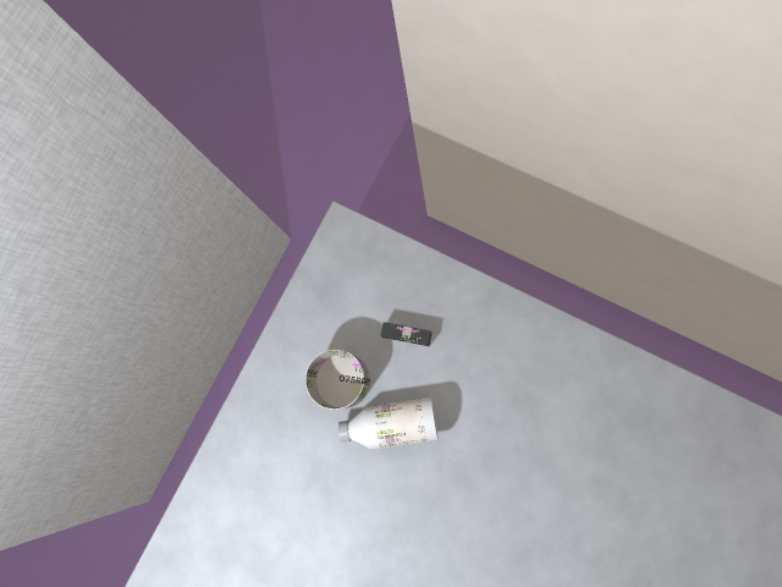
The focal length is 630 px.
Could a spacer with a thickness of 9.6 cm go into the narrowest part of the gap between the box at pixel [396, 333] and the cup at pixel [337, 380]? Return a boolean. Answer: false
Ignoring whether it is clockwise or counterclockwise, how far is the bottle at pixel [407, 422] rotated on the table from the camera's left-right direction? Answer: 8°
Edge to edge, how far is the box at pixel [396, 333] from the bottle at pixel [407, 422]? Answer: 7.7 cm
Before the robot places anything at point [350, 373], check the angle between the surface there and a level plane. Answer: 0°
